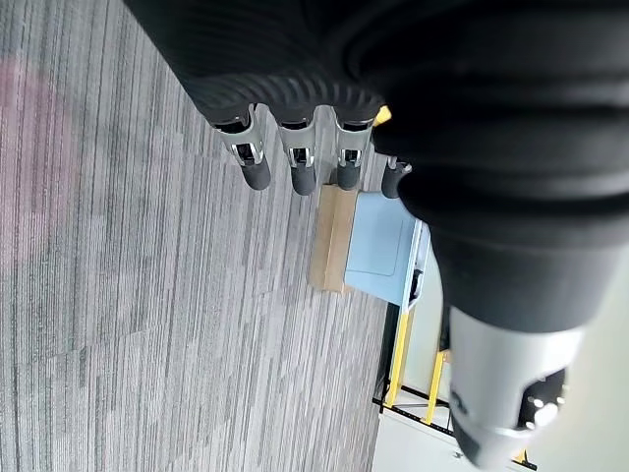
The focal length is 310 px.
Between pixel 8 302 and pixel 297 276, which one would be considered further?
pixel 297 276

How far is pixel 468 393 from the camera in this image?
76 mm

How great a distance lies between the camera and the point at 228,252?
78.2 centimetres

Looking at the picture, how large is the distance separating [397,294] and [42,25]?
3.221 feet

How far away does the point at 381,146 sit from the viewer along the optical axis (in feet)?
0.236

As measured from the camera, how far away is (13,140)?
1.338 feet

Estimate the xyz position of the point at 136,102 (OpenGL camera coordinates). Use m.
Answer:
(-0.315, 0.257, -0.525)

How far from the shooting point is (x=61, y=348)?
1.688 ft

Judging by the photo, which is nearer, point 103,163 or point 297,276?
point 103,163

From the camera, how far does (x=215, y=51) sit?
7.4 cm

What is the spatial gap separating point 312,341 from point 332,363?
314mm

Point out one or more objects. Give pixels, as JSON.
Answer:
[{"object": "box", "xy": [379, 249]}]

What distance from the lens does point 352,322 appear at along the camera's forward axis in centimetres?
163.5

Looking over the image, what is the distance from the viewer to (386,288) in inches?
40.77

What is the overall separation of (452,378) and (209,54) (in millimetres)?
103

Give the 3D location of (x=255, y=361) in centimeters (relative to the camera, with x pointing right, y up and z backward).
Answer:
(-21.1, -34.3, -98.0)

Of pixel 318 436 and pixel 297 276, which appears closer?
pixel 297 276

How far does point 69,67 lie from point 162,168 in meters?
0.193
